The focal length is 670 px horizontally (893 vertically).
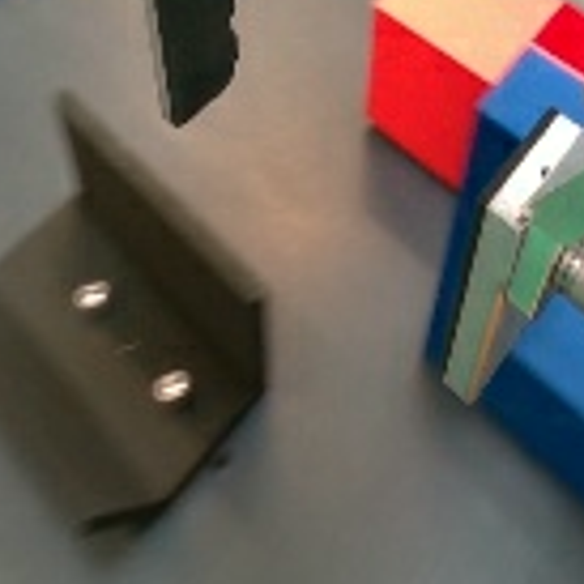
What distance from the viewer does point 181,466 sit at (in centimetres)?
25.0

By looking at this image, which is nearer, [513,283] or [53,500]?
[513,283]

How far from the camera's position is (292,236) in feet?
1.020

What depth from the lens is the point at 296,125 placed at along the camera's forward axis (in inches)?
13.64

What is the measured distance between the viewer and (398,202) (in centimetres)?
32.1

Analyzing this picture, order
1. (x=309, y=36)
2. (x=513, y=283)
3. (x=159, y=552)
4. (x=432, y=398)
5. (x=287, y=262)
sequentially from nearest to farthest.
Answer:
(x=513, y=283), (x=159, y=552), (x=432, y=398), (x=287, y=262), (x=309, y=36)

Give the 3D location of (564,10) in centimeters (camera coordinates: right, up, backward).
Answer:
(12.4, 9.6, -30.8)

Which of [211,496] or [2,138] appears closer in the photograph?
[211,496]

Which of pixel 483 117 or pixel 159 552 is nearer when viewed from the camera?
pixel 483 117

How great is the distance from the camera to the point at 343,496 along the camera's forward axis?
9.87 inches

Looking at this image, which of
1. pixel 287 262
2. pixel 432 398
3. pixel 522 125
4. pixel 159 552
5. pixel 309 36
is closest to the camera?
pixel 522 125

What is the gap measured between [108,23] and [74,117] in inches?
4.94

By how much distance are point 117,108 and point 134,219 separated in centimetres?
9.6

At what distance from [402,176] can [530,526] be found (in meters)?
0.141

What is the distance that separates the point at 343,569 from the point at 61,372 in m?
0.126

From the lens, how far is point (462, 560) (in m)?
0.239

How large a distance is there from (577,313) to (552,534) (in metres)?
0.063

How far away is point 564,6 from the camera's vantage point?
0.307m

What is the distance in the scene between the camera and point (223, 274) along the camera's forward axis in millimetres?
239

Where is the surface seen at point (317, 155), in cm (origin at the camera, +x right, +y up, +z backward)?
(1.3, 5.1, -33.6)

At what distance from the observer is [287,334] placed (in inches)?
11.22

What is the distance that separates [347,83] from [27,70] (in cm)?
17.4

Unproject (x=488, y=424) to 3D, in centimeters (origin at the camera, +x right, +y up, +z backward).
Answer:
(7.9, -4.0, -26.5)
